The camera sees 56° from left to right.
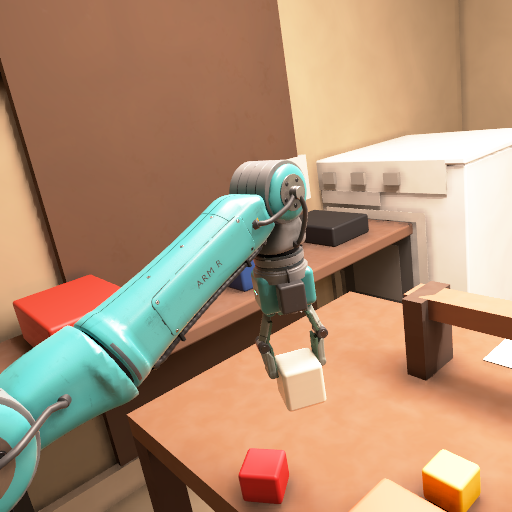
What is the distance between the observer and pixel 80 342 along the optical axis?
403mm

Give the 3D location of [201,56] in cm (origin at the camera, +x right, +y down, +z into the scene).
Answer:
(-19.9, -72.9, 175.4)

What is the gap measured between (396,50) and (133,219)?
1.768 meters

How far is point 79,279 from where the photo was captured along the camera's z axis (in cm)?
152.0

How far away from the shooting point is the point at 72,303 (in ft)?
4.304

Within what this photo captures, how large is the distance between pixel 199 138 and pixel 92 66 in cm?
44.4

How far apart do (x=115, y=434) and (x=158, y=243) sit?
27.77 inches

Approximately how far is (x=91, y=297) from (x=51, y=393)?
3.277ft

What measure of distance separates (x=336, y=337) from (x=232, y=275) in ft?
2.133

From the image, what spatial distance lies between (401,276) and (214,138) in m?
0.994

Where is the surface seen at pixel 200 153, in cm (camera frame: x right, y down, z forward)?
(-20.9, -38.6, 180.4)

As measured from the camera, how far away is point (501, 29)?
2754 mm

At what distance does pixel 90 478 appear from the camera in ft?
5.715

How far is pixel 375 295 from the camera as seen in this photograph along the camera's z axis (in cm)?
224.2

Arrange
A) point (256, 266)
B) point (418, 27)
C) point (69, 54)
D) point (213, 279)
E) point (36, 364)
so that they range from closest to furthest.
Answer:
point (36, 364) → point (213, 279) → point (256, 266) → point (69, 54) → point (418, 27)

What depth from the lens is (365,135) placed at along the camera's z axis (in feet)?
8.160

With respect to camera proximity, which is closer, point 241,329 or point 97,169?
point 97,169

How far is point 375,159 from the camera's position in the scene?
6.645ft

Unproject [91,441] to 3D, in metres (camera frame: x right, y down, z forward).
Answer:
(-0.592, 0.667, 1.726)

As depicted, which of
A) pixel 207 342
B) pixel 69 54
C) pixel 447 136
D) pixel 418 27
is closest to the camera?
pixel 69 54

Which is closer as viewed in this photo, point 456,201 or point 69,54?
point 69,54

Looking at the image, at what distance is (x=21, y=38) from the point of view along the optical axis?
1.372m

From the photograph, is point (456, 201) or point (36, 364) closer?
point (36, 364)
